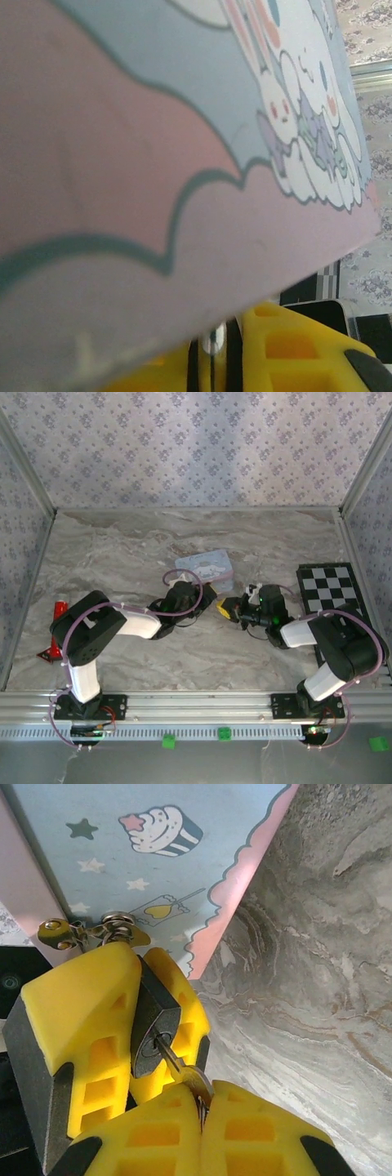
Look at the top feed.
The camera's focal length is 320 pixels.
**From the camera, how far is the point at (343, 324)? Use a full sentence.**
The camera is separated from the point at (343, 324) by 16.2 centimeters.

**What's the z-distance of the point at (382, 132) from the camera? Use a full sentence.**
The point at (382, 132) is at a depth of 61.6 centimeters.

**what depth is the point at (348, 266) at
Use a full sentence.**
In camera coordinates, the point at (348, 266) has a depth of 58.6 centimeters.

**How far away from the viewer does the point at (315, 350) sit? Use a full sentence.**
The distance from the camera to the point at (315, 350) is 6.3 centimeters.

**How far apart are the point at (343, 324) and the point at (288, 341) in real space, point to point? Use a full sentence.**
The vector from the point at (343, 324) to the point at (288, 341) has a length of 11.4 centimeters.

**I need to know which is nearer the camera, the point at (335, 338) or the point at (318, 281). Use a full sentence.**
In the depth comparison of the point at (335, 338) and the point at (318, 281), the closer one is the point at (335, 338).

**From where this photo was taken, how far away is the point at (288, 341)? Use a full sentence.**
The point at (288, 341) lies at roughly 6.9 centimeters from the camera.

